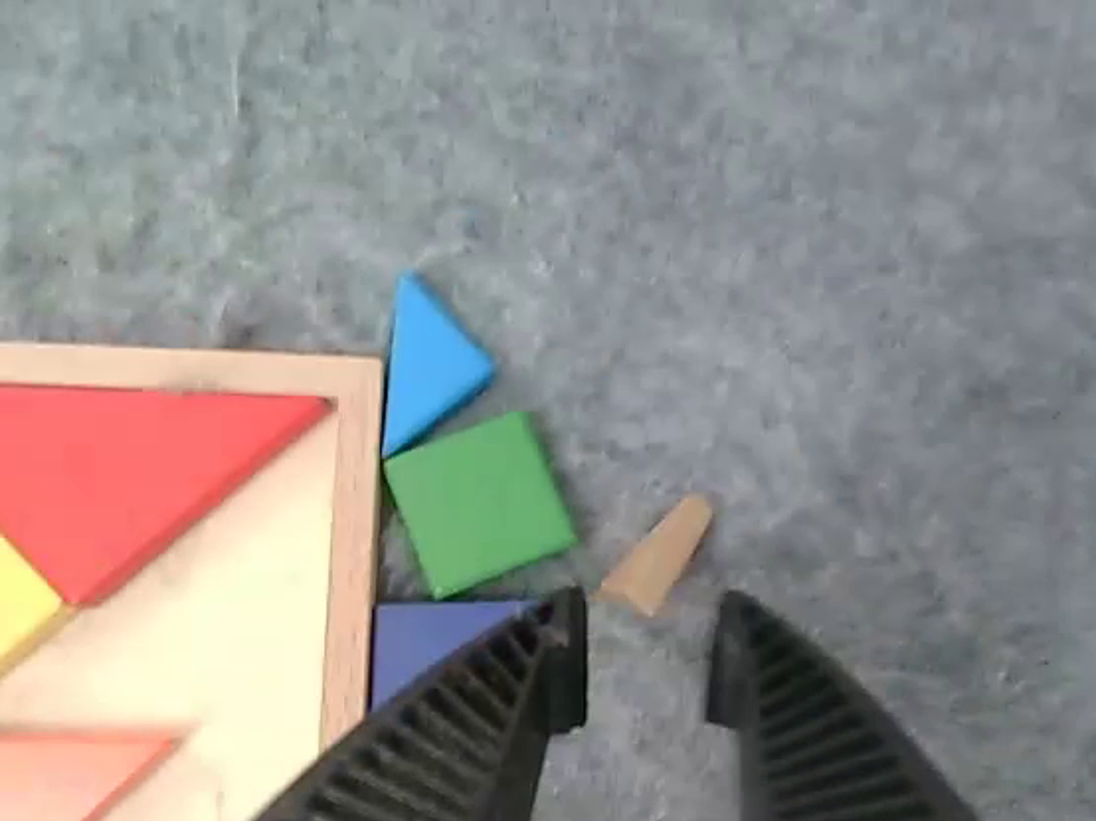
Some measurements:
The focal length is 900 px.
> If you listed the objects in the order a Hebrew reader scans a line, which comes first, the green square or the tan triangle located at 647,572?
Options: the green square | the tan triangle
the tan triangle
> If the tan triangle located at 647,572 tows the green square behind it, which way is the pair heading in the image, right or left?
Options: left | right
right
> Which side of the photo, bottom or top, should a crop start from so that the light blue triangle located at 438,370 disappears before the tan triangle located at 647,572?
Options: bottom | top
top
> If you rotated this photo by 180 degrees, would the tan triangle located at 647,572 be the higher of the two, compared with the light blue triangle located at 438,370?
Options: no | yes
yes
